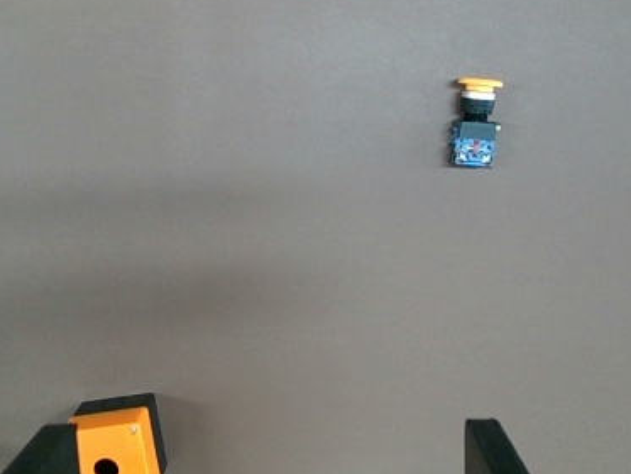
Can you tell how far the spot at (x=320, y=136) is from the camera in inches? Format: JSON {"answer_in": 22.9}
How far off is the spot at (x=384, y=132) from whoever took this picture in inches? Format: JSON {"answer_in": 22.9}
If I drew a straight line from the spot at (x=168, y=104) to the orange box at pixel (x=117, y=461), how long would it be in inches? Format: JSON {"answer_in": 12.3}
